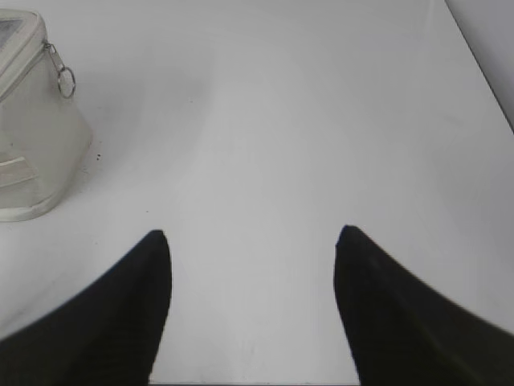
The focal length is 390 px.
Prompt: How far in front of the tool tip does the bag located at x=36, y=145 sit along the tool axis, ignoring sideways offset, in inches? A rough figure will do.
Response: 8 inches.

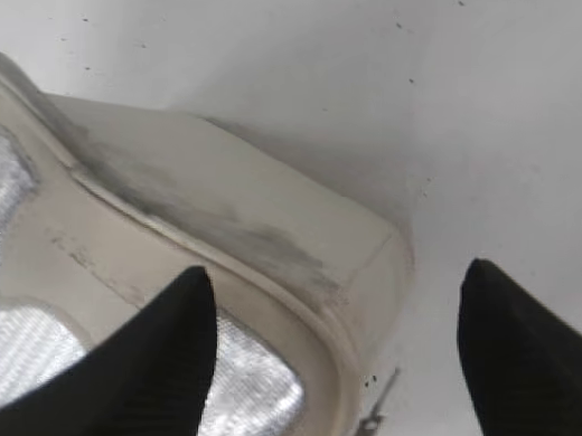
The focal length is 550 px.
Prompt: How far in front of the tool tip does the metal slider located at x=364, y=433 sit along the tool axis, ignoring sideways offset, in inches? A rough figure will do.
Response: 4 inches.

